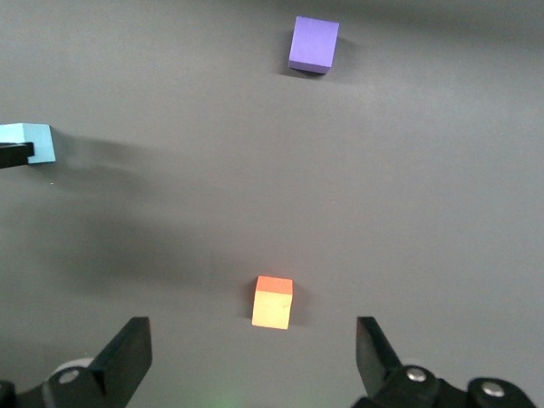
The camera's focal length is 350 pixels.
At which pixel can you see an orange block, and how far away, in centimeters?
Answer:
<273, 303>, 57 centimetres
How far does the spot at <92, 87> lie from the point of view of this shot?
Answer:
Close to 58 centimetres.
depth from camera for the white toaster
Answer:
This photo doesn't show any white toaster.
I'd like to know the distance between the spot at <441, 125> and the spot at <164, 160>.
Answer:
Looks like 46 centimetres.
